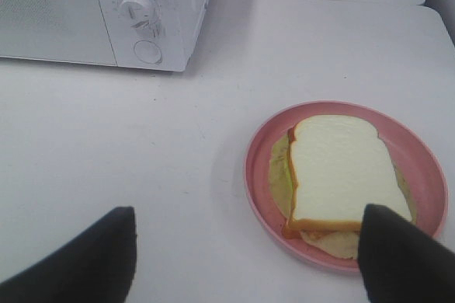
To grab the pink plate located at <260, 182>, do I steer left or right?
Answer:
right
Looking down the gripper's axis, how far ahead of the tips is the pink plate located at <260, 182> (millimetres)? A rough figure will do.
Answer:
267
